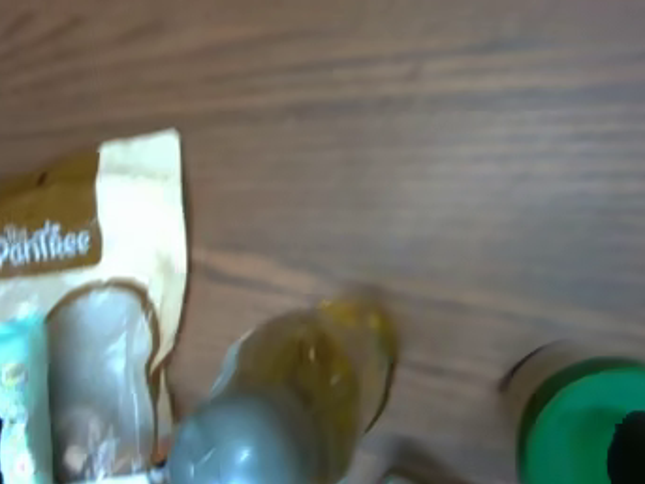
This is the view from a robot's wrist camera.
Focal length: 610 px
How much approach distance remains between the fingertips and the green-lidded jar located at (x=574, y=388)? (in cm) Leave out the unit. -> 8.2
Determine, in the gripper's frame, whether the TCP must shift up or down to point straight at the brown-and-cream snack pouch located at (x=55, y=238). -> down
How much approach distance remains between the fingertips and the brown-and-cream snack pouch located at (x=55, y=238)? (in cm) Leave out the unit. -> 20.6
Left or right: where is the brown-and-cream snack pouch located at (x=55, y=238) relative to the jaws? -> left
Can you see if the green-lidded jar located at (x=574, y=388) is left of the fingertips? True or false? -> false
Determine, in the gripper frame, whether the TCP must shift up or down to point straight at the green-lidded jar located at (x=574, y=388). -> down
